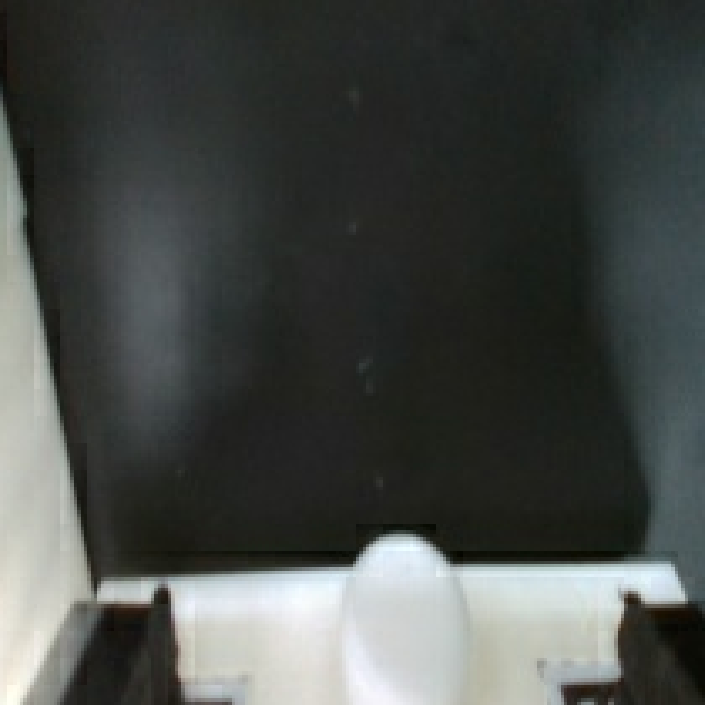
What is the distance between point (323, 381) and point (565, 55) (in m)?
0.051

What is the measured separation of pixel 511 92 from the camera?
0.084 m

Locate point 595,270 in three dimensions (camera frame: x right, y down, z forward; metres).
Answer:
(0.043, -0.008, 0.093)

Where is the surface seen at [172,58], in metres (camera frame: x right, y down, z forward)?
(-0.027, -0.025, 0.082)

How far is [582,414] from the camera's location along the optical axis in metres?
0.101

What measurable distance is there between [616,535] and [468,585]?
32 millimetres

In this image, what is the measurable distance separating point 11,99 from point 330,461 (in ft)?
0.205

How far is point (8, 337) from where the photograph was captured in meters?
0.084

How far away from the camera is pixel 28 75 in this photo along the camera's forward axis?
82 millimetres

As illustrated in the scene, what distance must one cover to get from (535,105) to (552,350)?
26mm

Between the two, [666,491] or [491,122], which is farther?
[666,491]

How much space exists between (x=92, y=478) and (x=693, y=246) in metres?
0.112

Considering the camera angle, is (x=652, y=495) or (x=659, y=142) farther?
(x=652, y=495)

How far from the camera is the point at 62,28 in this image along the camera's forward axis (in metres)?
0.080

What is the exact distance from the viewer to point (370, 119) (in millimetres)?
85

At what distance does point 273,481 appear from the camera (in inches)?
4.09

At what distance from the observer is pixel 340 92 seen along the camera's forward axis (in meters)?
0.083

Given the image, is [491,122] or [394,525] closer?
[491,122]

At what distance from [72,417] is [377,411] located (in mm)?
56

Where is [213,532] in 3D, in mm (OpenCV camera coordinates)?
(-28, 20, 107)

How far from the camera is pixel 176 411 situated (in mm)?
99
